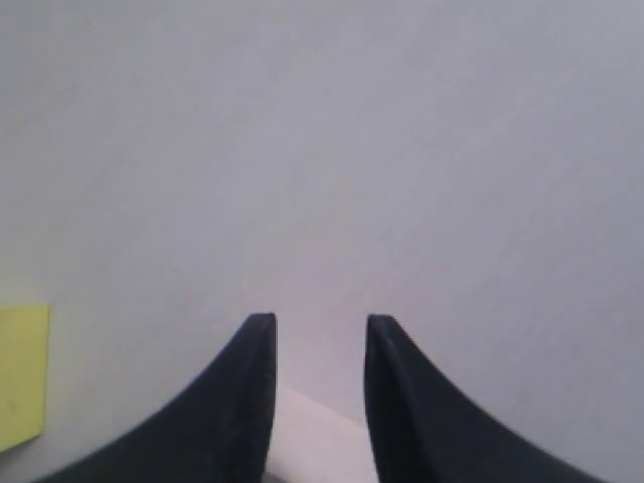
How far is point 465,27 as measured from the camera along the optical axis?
228 millimetres

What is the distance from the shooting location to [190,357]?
227 mm

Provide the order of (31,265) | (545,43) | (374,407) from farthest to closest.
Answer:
(31,265)
(545,43)
(374,407)

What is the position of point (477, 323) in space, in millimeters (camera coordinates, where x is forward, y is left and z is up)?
(211, -67, -44)

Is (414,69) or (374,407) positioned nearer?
(374,407)

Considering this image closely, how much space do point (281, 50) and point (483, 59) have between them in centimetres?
9.4

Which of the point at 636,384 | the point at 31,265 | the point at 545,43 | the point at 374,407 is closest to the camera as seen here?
the point at 374,407

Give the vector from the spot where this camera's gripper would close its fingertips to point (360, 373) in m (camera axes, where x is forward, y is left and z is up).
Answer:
(0.096, -0.016, -0.035)

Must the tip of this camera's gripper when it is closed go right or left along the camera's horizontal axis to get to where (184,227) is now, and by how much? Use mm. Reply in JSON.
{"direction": "left", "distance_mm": 66}

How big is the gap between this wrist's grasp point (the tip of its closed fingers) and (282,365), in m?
0.108

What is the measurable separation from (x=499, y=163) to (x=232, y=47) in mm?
137

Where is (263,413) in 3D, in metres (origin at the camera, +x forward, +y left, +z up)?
(0.100, 0.011, -0.039)

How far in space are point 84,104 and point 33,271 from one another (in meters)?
0.086

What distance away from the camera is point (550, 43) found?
22.1cm

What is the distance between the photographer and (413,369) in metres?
0.090

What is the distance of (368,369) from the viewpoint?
0.111m

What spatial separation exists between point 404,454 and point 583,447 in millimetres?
162

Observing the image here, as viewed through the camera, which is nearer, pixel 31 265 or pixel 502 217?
pixel 502 217

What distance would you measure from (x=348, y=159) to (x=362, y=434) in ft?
0.394

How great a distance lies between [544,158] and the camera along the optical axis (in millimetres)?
216

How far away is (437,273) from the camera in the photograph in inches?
8.52

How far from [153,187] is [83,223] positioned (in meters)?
0.039

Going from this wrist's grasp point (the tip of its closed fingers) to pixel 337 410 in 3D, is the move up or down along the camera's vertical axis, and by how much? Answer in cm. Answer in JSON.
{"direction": "down", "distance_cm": 5.1}

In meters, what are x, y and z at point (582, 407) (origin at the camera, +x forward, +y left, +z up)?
(0.202, -0.106, -0.076)

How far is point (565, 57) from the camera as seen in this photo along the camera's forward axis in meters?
0.220

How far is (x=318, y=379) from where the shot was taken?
0.714 ft
